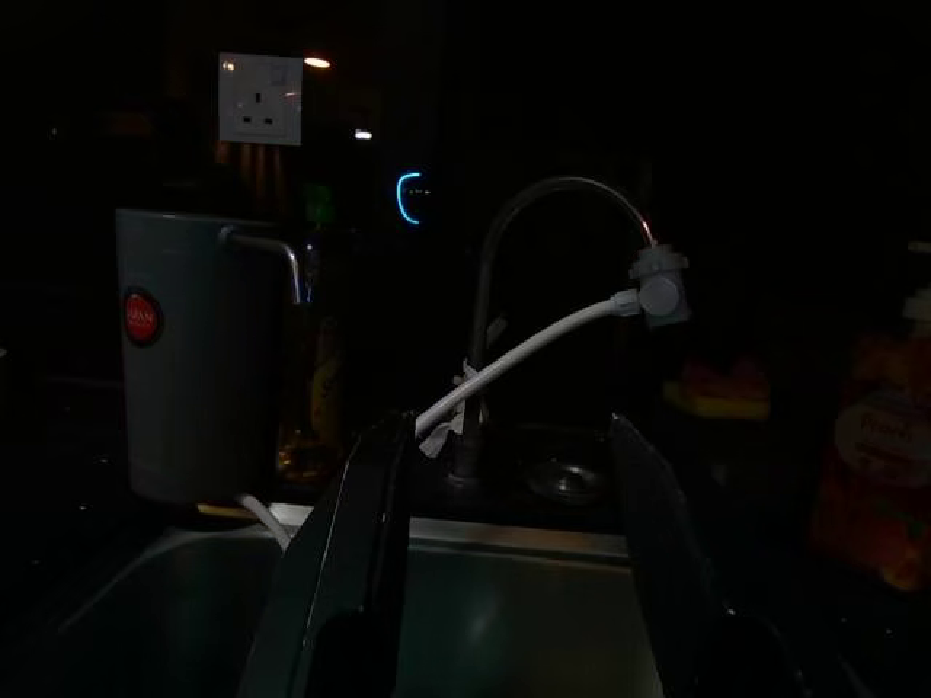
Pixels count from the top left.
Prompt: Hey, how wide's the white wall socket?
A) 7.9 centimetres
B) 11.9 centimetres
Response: A

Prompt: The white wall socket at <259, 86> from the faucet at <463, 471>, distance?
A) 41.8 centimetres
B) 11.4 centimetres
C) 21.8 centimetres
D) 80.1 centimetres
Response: A

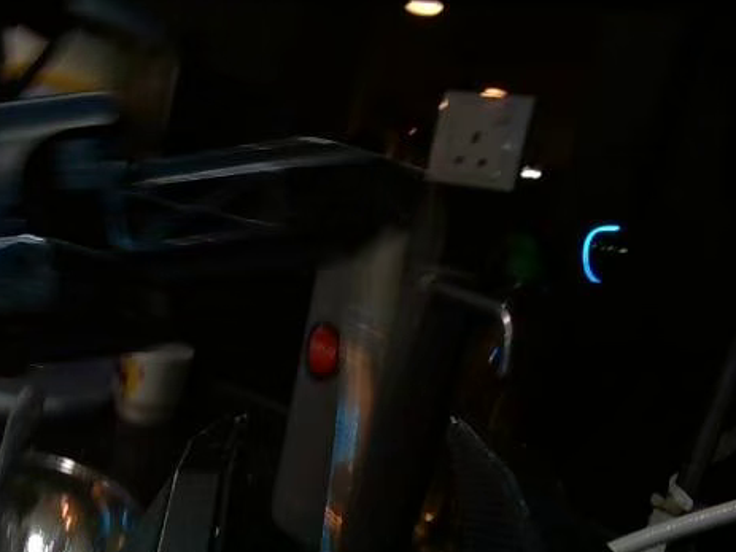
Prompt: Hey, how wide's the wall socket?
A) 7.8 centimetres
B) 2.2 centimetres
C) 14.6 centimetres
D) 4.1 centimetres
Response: A

